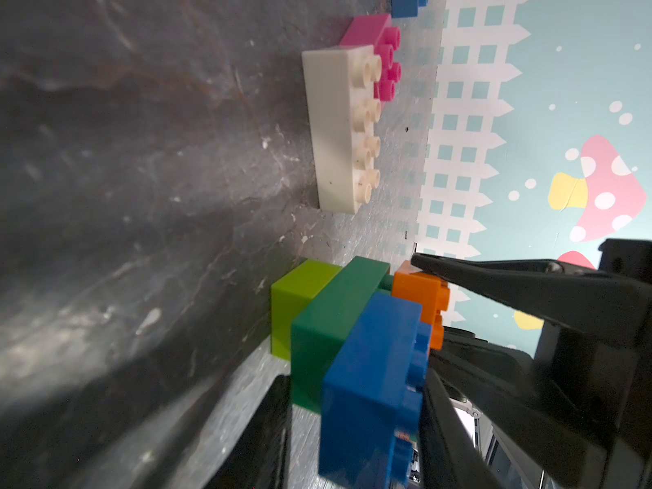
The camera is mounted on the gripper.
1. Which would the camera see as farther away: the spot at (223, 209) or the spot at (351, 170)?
The spot at (351, 170).
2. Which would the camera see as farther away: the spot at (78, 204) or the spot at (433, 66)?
The spot at (433, 66).
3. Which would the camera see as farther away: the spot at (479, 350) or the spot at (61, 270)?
The spot at (479, 350).
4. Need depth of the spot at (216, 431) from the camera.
9.7 centimetres.
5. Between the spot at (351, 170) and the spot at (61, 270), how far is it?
9.8 centimetres.
